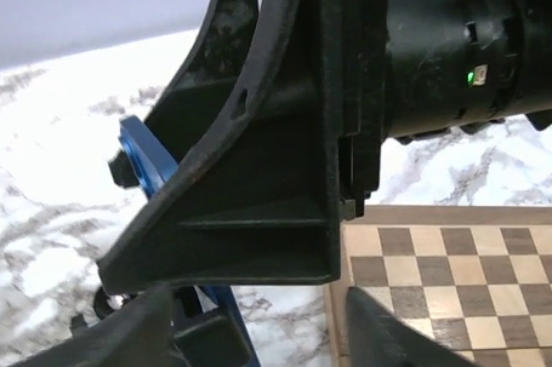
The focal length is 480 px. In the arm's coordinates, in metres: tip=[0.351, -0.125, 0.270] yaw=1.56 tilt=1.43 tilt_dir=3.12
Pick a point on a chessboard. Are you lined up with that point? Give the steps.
Chessboard: pixel (522, 288)
Going straight down, the gripper lands at: (247, 358)
Offset right in the image ≈ 0.253 m
Offset up in the image ≈ 0.124 m
Image right, in the arm's axes = (cos(yaw), sin(yaw)) = (cos(1.56), sin(1.56)) = (0.011, 1.000)
Image up, in the arm's axes = (-sin(yaw), cos(yaw)) = (-1.000, 0.011)
Move = offset right × image right + offset up × image up = 0.253 × (0.011, 1.000) + 0.124 × (-1.000, 0.011) = (-0.121, 0.254) m
Goal = tip + move = (0.351, -0.125) + (-0.121, 0.254) = (0.230, 0.129) m
Length of the move = √((-0.121)² + 0.254²) = 0.281 m
Lined up (within 0.02 m)? 0.281 ≥ 0.02, so no
